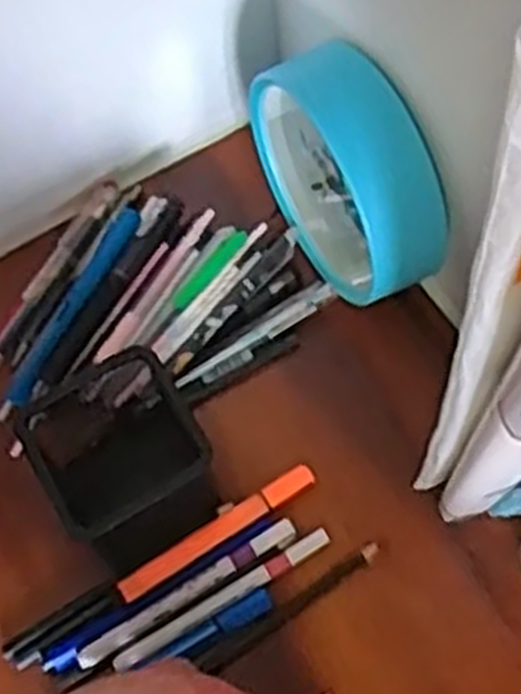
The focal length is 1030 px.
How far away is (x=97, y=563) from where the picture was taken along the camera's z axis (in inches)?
23.97

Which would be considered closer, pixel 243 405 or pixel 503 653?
pixel 503 653

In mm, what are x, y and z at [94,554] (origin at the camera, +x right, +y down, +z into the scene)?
(-93, 117, 611)

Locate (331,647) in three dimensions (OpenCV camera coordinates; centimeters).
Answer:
(4.0, 16.4, 58.1)

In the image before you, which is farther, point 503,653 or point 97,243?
point 97,243

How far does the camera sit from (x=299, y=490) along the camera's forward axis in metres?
0.610

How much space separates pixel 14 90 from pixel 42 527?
258 millimetres

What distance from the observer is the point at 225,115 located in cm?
70.1

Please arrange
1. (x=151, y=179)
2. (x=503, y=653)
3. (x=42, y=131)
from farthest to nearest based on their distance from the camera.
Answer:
(x=151, y=179), (x=42, y=131), (x=503, y=653)

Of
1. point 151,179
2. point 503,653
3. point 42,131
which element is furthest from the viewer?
point 151,179

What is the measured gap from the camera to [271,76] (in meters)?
0.590

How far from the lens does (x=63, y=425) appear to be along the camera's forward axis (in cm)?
64.3

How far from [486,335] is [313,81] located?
0.246m

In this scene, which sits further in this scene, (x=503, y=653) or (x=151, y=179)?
(x=151, y=179)

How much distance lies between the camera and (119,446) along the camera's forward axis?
2.086 ft

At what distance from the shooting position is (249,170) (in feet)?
2.393

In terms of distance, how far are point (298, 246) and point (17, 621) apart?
27.6 cm

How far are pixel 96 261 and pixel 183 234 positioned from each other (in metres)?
0.059

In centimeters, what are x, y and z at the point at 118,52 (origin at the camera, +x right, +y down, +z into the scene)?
(-8.6, -17.9, 62.0)

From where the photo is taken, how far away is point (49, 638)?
593mm

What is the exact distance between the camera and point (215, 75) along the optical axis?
66.0 centimetres

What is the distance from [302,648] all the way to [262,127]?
0.303m

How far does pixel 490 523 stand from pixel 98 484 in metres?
0.234
